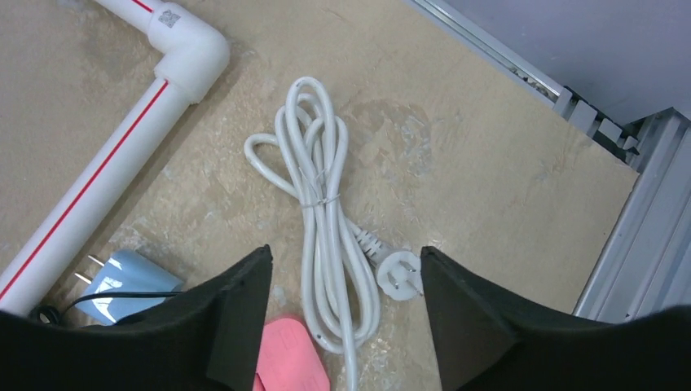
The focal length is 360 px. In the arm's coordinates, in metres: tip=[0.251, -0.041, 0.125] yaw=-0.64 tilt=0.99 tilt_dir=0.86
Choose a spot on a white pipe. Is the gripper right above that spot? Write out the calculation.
White pipe: pixel (193, 45)
Spot straight below the gripper: (335, 262)
Gap right in the image ≈ -0.093 m
Gap up in the image ≈ 0.138 m
Image right, in the arm's axes = (cos(yaw), sin(yaw)) = (cos(-0.64), sin(-0.64)) = (0.802, -0.597)
Image up, in the arm's axes = (-sin(yaw), cos(yaw)) = (0.597, 0.802)
Move = gap right × image right + gap up × image up = -0.093 × (0.802, -0.597) + 0.138 × (0.597, 0.802) = (0.008, 0.166) m
New position = tip + move = (0.251, -0.041) + (0.008, 0.166) = (0.259, 0.125) m
Length of the move = √(0.008² + 0.166²) = 0.166 m
Lined up (within 0.02 m)? 0.166 ≥ 0.02, so no
